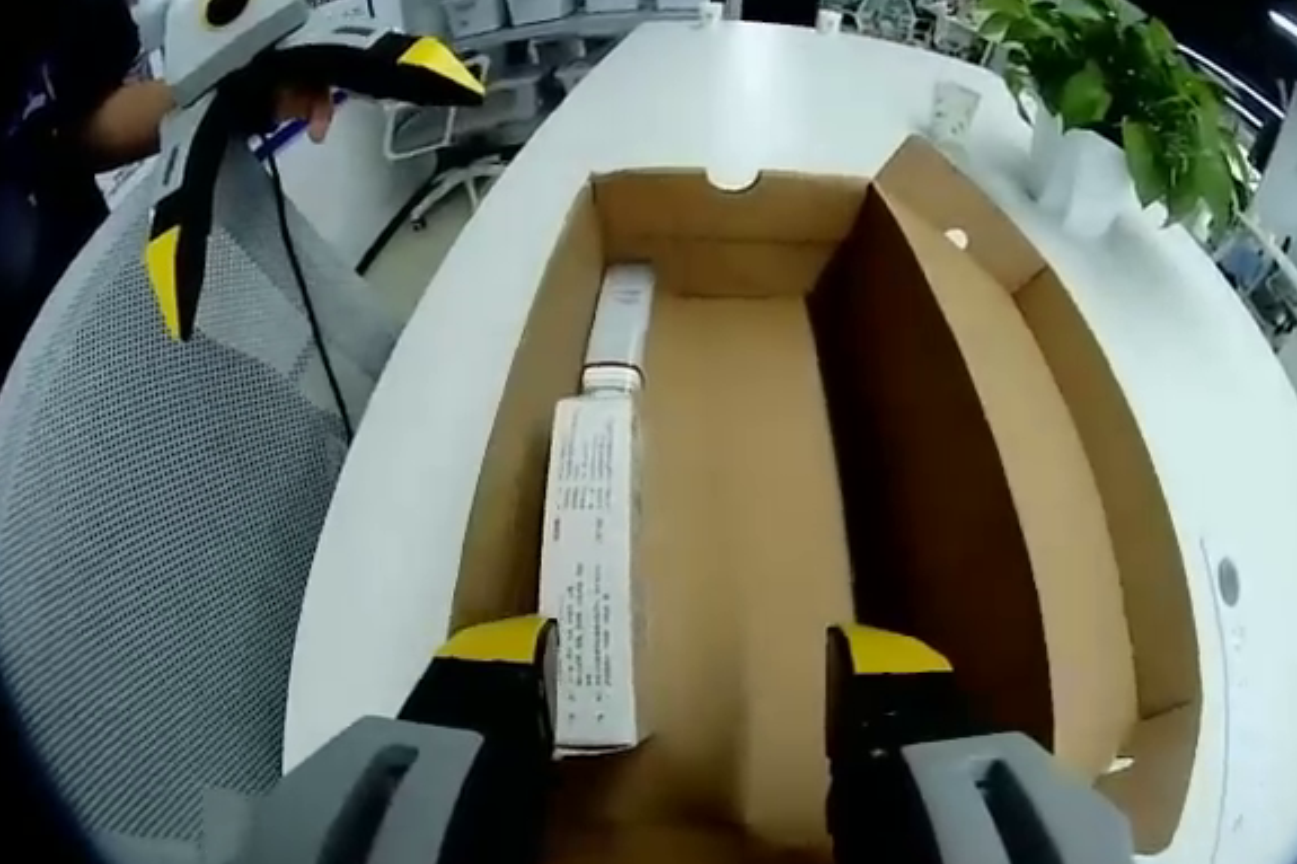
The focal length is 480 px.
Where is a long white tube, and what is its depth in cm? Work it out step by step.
Location: (594, 524)
Opposite edges: (544, 508), (637, 510)
Size in the image = √((637 − 544)² + (510 − 508)²) = 93 px
Real size ≈ 2.9 cm
Depth = focal length × real size ÷ size in the image = 480 × 2.9 ÷ 93 = 15.0 cm
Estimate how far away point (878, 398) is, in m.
0.210
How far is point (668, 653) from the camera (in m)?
0.171
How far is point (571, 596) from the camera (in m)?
0.123
